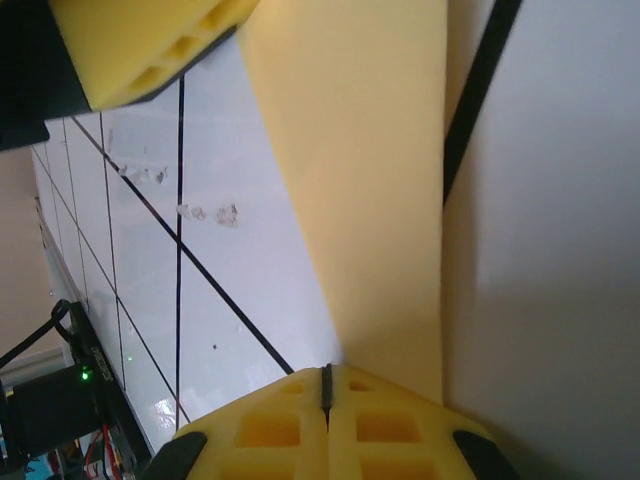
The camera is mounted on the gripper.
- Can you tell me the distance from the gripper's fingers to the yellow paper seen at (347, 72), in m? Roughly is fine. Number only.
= 0.07
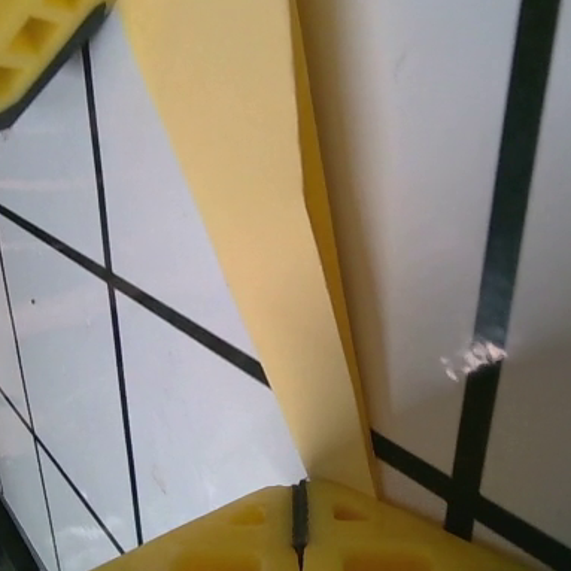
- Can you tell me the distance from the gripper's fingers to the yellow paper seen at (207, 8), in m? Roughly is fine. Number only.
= 0.08
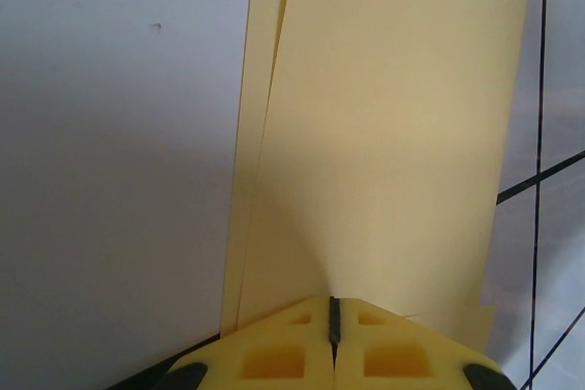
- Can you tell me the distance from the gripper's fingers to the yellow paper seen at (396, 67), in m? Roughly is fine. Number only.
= 0.06
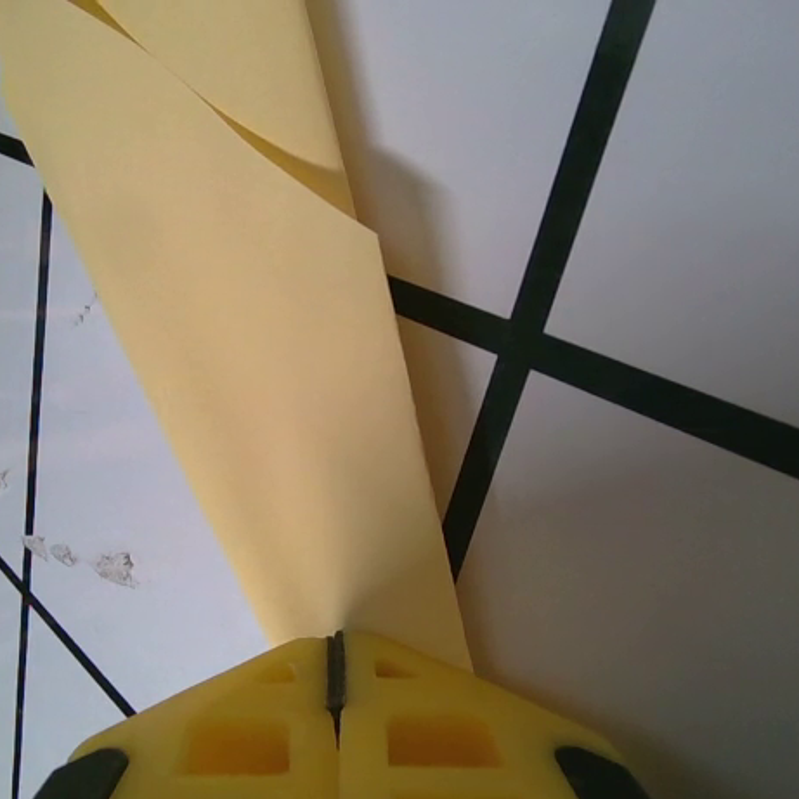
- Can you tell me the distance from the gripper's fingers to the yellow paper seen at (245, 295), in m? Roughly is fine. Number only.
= 0.05
